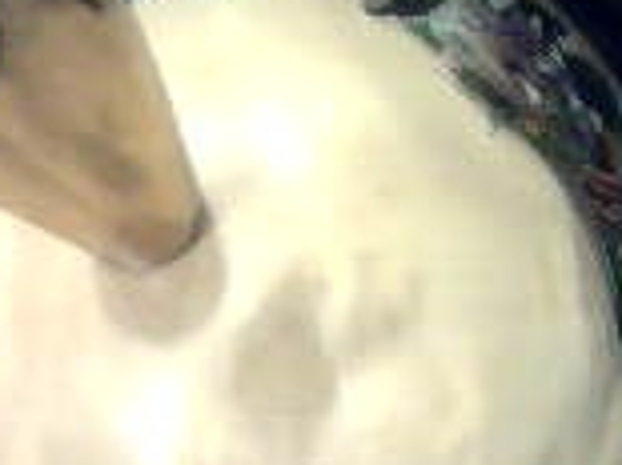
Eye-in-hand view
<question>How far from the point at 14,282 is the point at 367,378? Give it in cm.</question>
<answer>35.9 cm.</answer>
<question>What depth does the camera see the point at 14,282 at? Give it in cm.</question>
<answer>20.7 cm.</answer>
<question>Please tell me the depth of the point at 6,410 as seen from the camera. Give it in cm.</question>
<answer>15.3 cm.</answer>
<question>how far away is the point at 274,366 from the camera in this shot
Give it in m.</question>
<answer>0.239 m.</answer>
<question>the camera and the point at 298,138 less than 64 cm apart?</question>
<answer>Yes.</answer>
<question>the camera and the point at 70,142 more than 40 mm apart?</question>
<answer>Yes.</answer>
